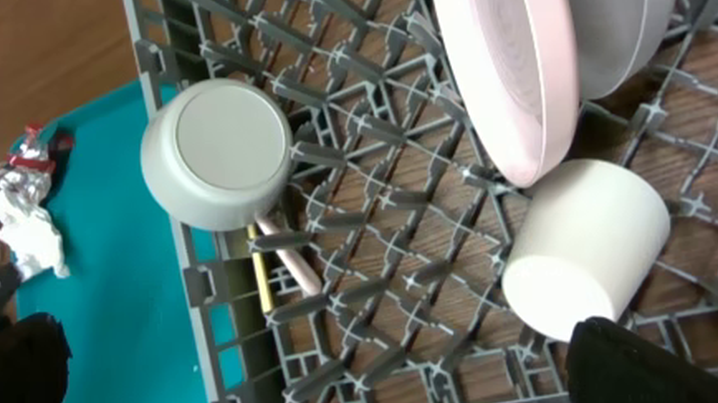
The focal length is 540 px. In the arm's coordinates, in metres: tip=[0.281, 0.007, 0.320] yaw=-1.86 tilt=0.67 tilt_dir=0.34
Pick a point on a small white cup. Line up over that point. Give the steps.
Small white cup: at (594, 232)
Spot straight below the gripper: (508, 238)
Error right in the image ~ 0.051 m
Error up in the image ~ 0.010 m
Image right, in the arm's axes = (cos(yaw), sin(yaw)) = (cos(-1.86), sin(-1.86)) = (-0.285, -0.958)
Image up, in the arm's axes = (-sin(yaw), cos(yaw)) = (0.958, -0.285)
Move = error right * image right + error up * image up = 0.051 * (-0.285, -0.958) + 0.010 * (0.958, -0.285) = (-0.005, -0.052) m
Target = tip + move = (0.281, 0.007) + (-0.005, -0.052) = (0.276, -0.045) m
Distance to move = sqrt((-0.005)**2 + (-0.052)**2) = 0.052 m
Already lined up (within 0.02 m)? 0.052 >= 0.02, so no
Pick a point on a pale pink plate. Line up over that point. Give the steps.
Pale pink plate: at (503, 9)
Spot straight below the gripper: (508, 238)
Error right in the image ~ 0.007 m
Error up in the image ~ 0.146 m
Image right, in the arm's axes = (cos(yaw), sin(yaw)) = (cos(-1.86), sin(-1.86)) = (-0.285, -0.958)
Image up, in the arm's axes = (-sin(yaw), cos(yaw)) = (0.958, -0.285)
Move = error right * image right + error up * image up = 0.007 * (-0.285, -0.958) + 0.146 * (0.958, -0.285) = (0.138, -0.048) m
Target = tip + move = (0.281, 0.007) + (0.138, -0.048) = (0.419, -0.041) m
Distance to move = sqrt(0.138**2 + (-0.048)**2) = 0.146 m
Already lined up (within 0.02 m)? 0.146 >= 0.02, so no
